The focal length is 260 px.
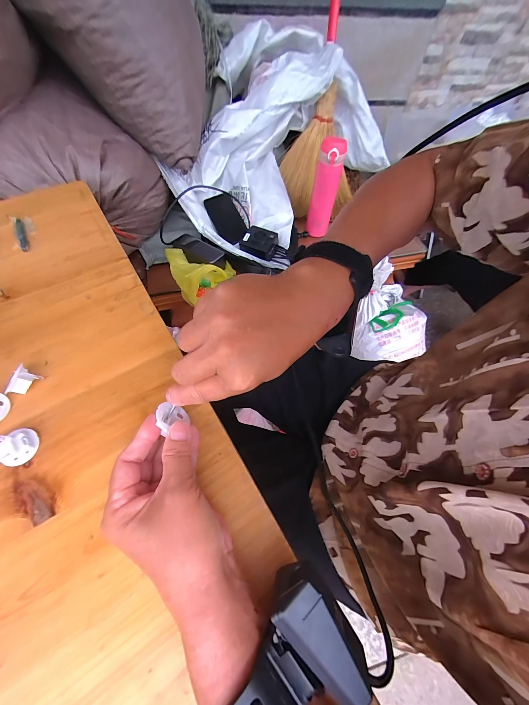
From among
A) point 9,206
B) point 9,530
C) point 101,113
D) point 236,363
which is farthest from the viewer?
point 101,113

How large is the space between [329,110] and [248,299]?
2.997 feet

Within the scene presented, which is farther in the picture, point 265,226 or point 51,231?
point 265,226

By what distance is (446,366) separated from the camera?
1.016 feet

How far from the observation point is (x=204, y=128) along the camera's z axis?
65.1 centimetres

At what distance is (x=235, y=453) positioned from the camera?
0.26 metres

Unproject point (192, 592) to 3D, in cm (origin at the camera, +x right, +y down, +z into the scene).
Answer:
(-4.2, 13.9, 15.4)

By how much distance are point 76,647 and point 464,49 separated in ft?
5.99

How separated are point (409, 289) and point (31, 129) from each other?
144.9 centimetres

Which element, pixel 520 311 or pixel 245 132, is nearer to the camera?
pixel 520 311

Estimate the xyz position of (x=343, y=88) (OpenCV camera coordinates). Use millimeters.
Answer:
(228, -760, 763)

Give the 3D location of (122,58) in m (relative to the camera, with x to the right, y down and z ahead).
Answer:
(-0.253, -0.524, 0.471)

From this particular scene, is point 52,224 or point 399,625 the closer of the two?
point 399,625

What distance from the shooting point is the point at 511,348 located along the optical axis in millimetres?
204

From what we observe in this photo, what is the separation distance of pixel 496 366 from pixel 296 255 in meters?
0.18

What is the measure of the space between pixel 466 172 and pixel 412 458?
0.864 feet

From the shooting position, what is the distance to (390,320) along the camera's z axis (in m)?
0.82

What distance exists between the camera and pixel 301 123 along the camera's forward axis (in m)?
0.76

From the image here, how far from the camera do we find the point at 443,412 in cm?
24.6

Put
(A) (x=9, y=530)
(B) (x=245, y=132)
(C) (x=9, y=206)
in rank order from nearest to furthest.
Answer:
(A) (x=9, y=530)
(C) (x=9, y=206)
(B) (x=245, y=132)

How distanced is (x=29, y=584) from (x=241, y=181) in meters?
0.82

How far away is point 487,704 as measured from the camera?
18.9cm

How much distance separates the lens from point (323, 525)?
0.36m
